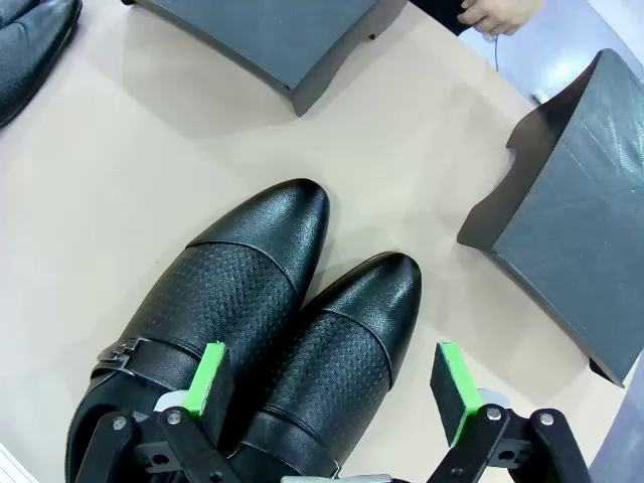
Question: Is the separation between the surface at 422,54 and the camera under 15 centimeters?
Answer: No.

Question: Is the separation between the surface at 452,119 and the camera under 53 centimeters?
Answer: Yes.

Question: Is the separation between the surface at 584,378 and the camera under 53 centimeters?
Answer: Yes.

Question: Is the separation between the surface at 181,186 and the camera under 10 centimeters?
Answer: No.

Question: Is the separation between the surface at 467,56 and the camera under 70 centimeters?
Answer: Yes.

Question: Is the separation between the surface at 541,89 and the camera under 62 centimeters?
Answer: No.

